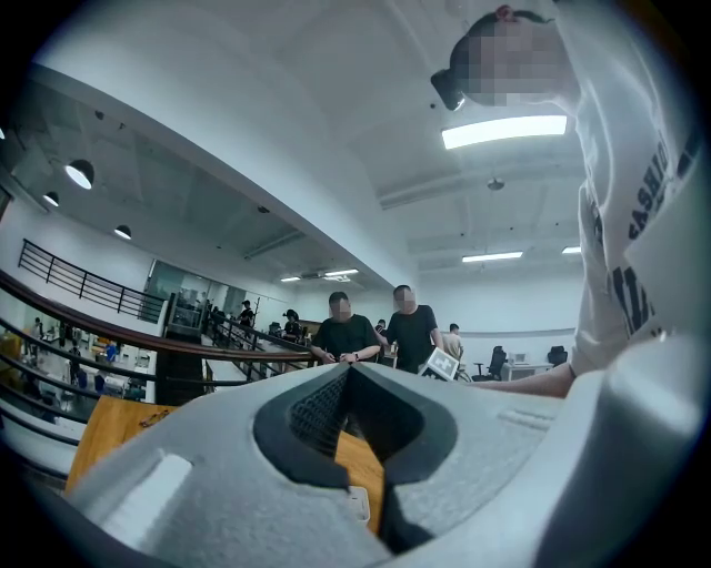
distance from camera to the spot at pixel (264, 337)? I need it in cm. 225.8 centimetres
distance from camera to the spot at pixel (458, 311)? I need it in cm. 415.1 centimetres
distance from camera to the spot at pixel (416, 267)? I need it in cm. 454.7 centimetres
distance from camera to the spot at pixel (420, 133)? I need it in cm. 167.2 centimetres
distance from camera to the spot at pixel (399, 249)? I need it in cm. 351.5 centimetres
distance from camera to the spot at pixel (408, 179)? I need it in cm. 241.5 centimetres
